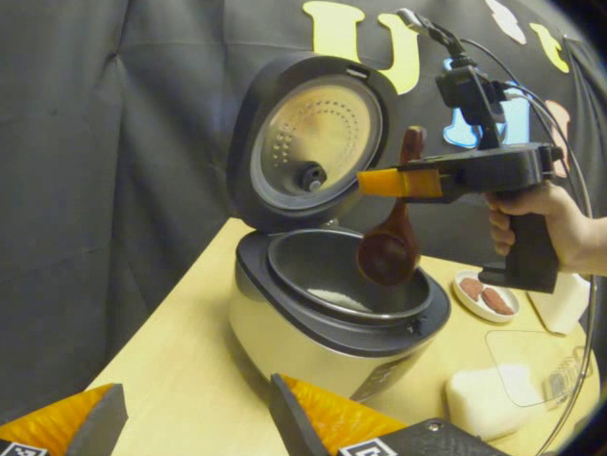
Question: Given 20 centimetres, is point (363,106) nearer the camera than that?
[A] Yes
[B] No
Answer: [B] No

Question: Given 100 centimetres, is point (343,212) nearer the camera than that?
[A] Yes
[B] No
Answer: [A] Yes

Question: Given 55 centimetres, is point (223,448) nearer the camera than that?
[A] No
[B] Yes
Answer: [B] Yes

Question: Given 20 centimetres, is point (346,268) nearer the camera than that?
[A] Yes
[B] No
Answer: [B] No

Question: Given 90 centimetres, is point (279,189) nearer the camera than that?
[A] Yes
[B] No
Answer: [A] Yes

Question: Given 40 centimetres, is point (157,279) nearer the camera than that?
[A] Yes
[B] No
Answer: [B] No

